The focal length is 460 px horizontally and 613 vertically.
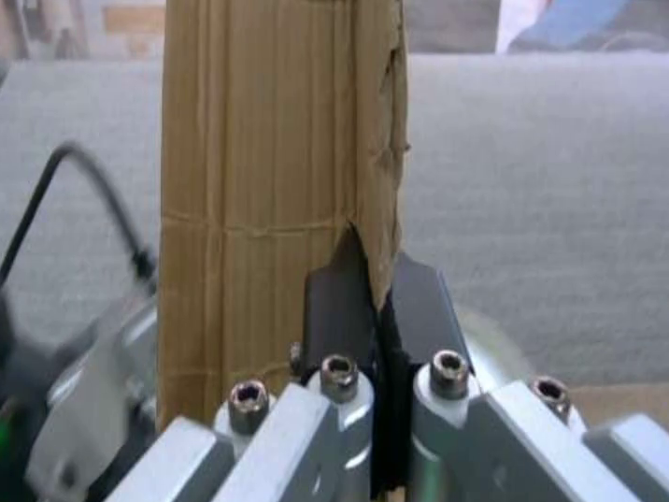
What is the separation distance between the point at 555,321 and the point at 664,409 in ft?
0.676

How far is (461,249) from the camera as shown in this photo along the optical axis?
1069 millimetres

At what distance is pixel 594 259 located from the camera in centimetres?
103.9

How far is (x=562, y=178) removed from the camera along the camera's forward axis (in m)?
1.364

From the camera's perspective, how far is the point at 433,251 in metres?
1.056

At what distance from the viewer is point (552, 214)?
119.6 centimetres

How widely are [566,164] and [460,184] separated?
382mm

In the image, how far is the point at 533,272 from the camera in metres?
0.999

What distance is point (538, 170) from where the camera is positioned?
1.397 meters

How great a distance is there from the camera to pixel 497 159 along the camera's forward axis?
1445 mm

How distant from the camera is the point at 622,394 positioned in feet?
2.426

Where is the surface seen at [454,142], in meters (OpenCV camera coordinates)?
(0.403, -0.275, 1.542)

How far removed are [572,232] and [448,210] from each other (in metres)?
0.302

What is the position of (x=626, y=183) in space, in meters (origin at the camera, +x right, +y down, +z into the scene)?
(0.850, -0.147, 1.334)

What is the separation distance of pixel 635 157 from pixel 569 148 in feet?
0.657

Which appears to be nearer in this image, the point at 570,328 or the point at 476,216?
the point at 570,328

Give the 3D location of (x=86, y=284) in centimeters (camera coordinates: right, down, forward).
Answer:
(-44.5, 4.5, 79.7)

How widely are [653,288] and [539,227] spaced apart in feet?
0.869

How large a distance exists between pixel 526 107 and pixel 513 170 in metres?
0.563

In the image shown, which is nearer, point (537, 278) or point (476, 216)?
point (537, 278)
